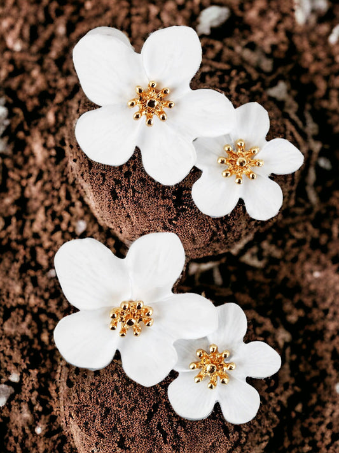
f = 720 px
sensor-to-white flower at (128, 306) distance	121 mm
the flower petal at (107, 68) distance from viewpoint	122 mm
the flower pair at (178, 122) camera depth	125 mm
